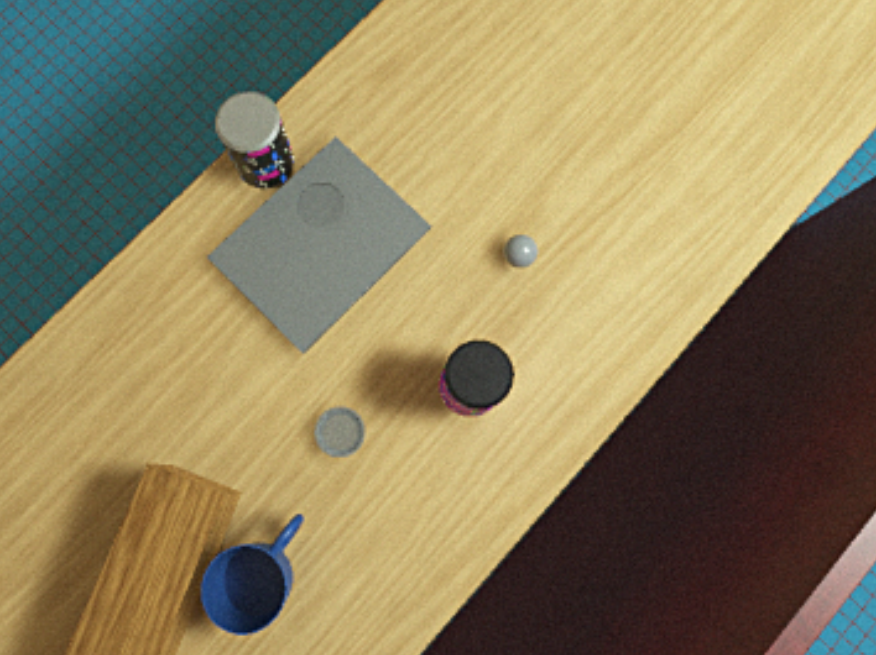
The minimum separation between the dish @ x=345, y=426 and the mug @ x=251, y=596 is 3 inches.
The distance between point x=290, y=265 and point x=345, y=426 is 7 inches.
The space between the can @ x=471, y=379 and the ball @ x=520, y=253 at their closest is 4 inches.
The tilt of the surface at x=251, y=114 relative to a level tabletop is 0°.
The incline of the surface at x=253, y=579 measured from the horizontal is 0°.
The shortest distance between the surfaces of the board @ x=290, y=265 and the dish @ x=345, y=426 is 3 inches.
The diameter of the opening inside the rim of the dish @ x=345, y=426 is 2 inches.
